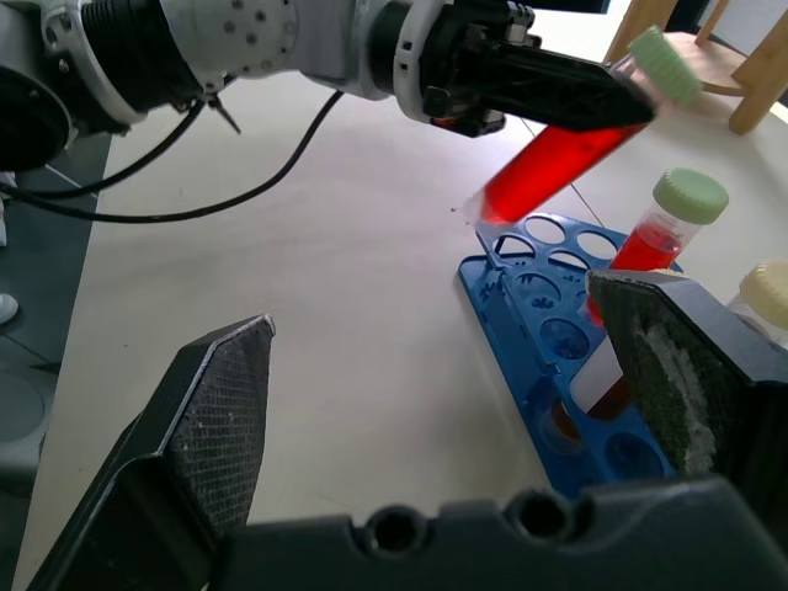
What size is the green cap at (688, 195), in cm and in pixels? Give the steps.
Physical size ≈ 2.9 cm
Opposite edges: (661, 181), (722, 212)
Size in the image = √((722 − 661)² + (212 − 181)²) = 68 px
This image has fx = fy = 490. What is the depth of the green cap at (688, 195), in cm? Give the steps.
Distance = focal length × physical size / size in the image = 490 × 2.9 / 68 = 20.9 cm
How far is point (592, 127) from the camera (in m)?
0.201
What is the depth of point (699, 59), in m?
0.592
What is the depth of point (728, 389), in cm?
6.2
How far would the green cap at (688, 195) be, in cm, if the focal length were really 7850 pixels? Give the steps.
Distance = focal length × physical size / size in the image = 7850 × 2.9 / 68 = 334.8 cm
